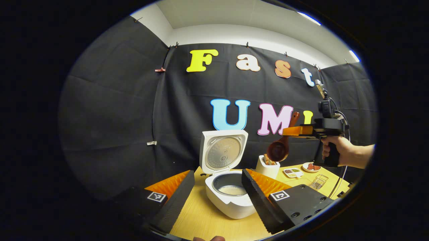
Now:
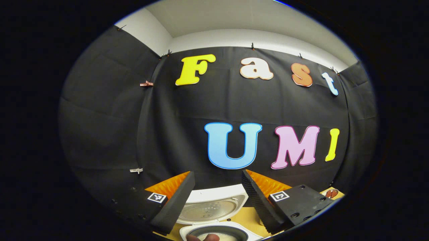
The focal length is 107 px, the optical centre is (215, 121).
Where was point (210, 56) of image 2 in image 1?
[214, 50]
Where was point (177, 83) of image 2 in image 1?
[187, 70]
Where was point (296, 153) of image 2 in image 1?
[275, 124]
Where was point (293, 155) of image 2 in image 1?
[273, 125]
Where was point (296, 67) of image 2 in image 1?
[279, 63]
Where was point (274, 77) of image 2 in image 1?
[260, 70]
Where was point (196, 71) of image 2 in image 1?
[203, 61]
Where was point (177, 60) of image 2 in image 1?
[184, 51]
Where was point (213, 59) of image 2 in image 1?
[217, 54]
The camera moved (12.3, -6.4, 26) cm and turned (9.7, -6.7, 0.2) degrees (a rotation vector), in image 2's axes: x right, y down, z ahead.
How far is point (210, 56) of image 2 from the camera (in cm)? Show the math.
Match in image 1: (214, 50)
Lens distortion: too large to triangulate
Estimated depth ≈ 69.1 cm
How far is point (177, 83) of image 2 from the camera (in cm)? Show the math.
Match in image 1: (187, 70)
Lens distortion: too large to triangulate
Estimated depth ≈ 68.4 cm
